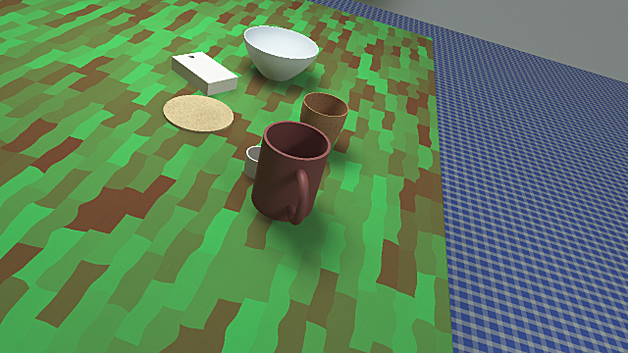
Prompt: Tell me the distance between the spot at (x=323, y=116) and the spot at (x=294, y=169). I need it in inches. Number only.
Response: 5

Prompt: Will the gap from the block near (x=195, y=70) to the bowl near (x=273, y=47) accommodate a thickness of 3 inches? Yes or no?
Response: No.

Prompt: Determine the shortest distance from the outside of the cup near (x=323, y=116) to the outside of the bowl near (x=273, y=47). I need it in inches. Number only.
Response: 4

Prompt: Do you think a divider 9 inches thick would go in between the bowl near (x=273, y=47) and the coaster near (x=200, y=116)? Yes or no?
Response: No.

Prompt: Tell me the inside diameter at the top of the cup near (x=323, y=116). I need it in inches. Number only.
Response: 2

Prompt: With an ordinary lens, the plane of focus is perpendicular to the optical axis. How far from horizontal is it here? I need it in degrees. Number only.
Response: 54

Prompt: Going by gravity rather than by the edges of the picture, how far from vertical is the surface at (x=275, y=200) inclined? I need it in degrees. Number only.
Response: 0

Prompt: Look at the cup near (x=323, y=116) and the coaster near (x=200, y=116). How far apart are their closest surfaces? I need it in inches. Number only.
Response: 3

